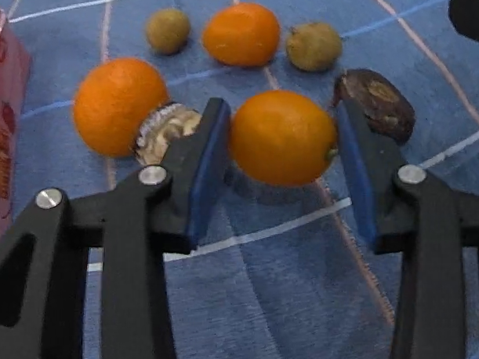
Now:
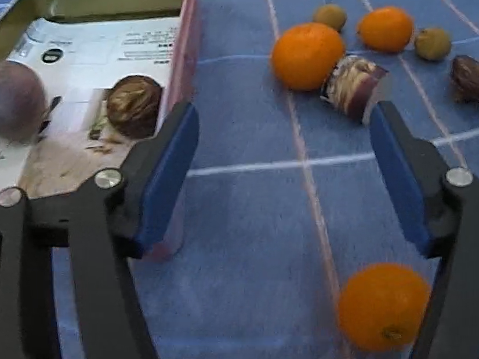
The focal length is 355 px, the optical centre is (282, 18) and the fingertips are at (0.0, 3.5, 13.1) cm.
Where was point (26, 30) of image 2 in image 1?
out of view
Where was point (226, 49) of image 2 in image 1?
[48, 93]
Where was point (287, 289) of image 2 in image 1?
out of view
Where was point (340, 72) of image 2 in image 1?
[144, 143]
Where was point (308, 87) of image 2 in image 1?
[118, 154]
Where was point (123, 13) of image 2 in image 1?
out of view
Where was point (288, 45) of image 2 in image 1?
[88, 98]
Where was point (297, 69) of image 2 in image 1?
[100, 132]
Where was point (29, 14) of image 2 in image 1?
out of view
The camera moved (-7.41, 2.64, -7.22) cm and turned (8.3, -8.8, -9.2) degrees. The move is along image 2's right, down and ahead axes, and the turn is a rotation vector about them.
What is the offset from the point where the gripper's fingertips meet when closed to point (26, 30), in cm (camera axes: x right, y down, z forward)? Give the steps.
In image 1: out of view, so can't triangulate
Depth by eye ≈ 23.7 cm
Right of the camera ≈ -21.0 cm
Down from the camera ≈ 1.0 cm
From the fingertips = (right, down, depth) - fingertips = (-21.0, 1.0, 23.7) - (0.0, 3.5, 13.1) = (-21.0, -2.5, 10.6) cm
Would closing now pinch that exact spot? no
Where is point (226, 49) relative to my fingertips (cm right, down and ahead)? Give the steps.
In image 1: (48, 93)
Lens distortion: too large to triangulate
Depth by eye ≈ 25.4 cm
Right of the camera = (x - centre x) · depth / focal length = (226 - 282) · 25.4 / 355 = -4.0 cm
Down from the camera = (y - centre y) · depth / focal length = (49 - 18) · 25.4 / 355 = 2.2 cm
From the fingertips = (right, down, depth) - fingertips = (-4.0, 2.2, 25.4) - (0.0, 3.5, 13.1) = (-4.0, -1.3, 12.3) cm
Would closing now pinch that exact spot? no
